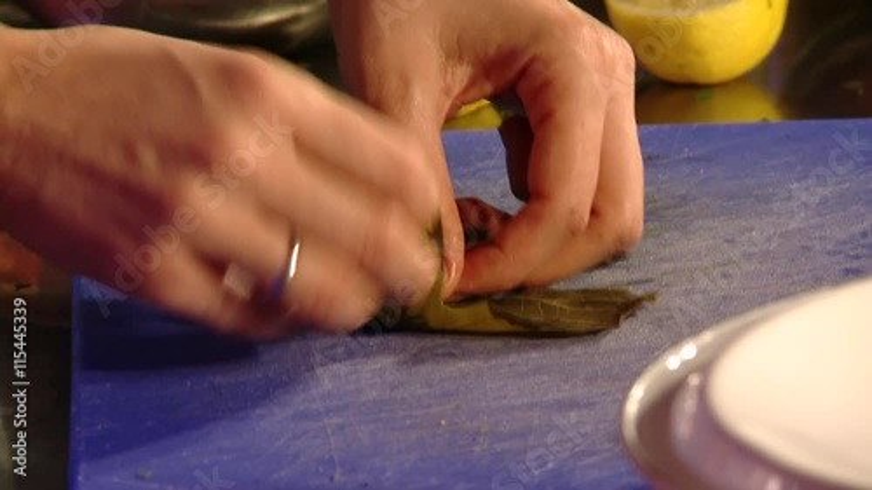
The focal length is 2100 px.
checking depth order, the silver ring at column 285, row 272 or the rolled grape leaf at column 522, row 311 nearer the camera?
The silver ring, I think.
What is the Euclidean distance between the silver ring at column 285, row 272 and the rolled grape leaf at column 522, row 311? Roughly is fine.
They're about 0.14 metres apart.
